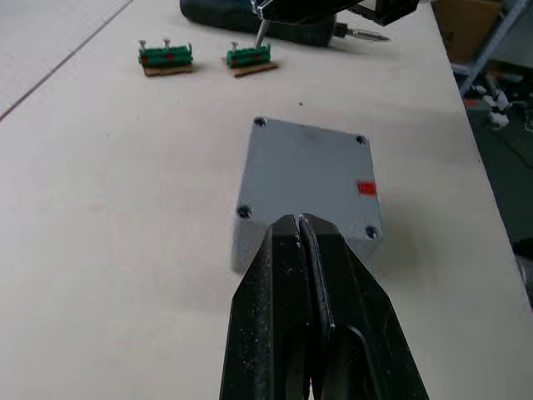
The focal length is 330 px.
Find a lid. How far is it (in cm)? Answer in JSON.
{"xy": [312, 176], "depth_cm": 17.2}
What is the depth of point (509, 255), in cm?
22.7
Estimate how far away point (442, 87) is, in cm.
35.5
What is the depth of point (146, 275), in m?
0.183
